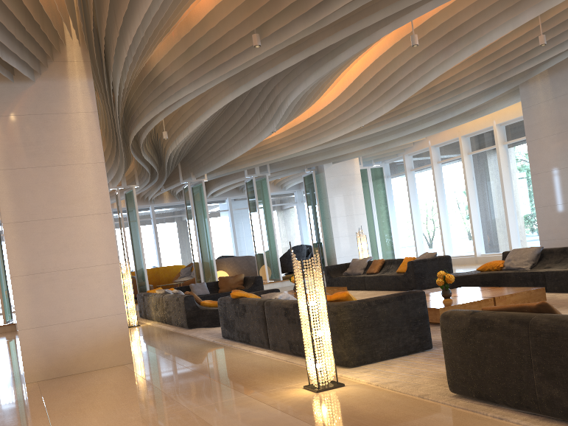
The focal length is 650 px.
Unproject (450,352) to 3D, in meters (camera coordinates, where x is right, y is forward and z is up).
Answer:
(1.09, 4.23, -0.92)

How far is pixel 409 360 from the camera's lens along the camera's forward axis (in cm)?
568

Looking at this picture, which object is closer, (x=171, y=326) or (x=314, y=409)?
(x=314, y=409)

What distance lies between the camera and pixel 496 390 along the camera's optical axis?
152 inches

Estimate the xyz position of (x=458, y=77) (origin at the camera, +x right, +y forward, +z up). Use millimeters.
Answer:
(3181, 12081, 2466)

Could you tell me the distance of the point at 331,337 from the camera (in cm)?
513

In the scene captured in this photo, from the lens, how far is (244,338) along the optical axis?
8123mm

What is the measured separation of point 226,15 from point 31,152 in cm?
279

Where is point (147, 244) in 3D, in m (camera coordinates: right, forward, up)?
(-5.31, 25.44, -1.23)

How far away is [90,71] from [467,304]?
17.5 feet

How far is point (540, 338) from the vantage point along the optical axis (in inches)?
138

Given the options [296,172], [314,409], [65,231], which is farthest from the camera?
[296,172]

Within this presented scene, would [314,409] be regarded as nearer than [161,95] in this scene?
Yes

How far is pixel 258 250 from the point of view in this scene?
1989 centimetres

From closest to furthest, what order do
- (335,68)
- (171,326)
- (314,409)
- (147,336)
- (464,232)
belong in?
(314,409), (335,68), (147,336), (171,326), (464,232)

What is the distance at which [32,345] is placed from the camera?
7562mm

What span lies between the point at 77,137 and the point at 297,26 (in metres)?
2.96

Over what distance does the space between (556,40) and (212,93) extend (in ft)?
17.2

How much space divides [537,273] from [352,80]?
473cm

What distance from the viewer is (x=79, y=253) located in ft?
25.9

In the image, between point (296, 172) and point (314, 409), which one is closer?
point (314, 409)

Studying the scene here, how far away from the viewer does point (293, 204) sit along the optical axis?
28.0 metres

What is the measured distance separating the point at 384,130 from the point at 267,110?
17.8 feet
